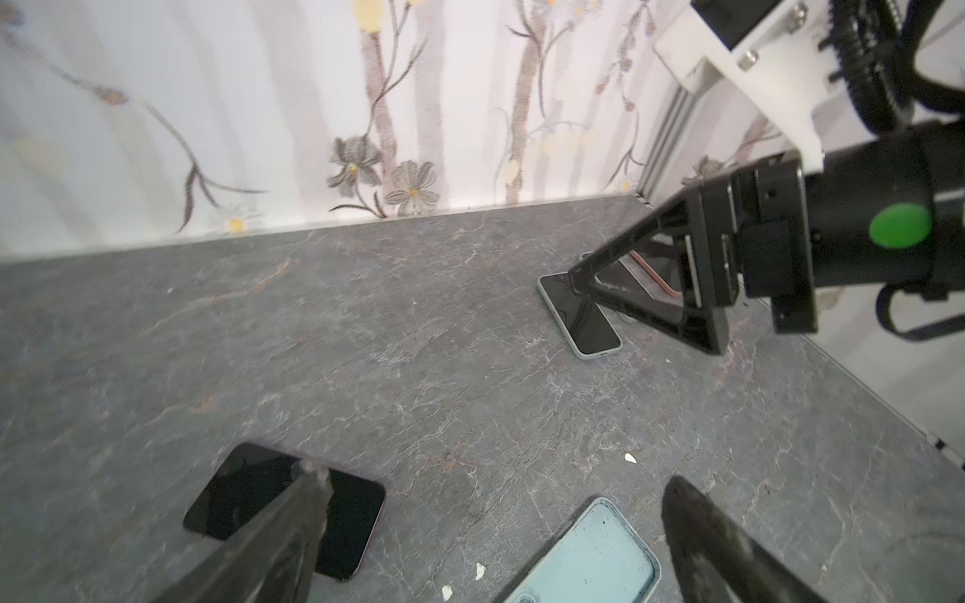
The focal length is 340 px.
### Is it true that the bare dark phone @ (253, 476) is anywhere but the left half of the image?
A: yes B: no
B: no

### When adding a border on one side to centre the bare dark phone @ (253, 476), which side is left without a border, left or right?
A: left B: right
B: right

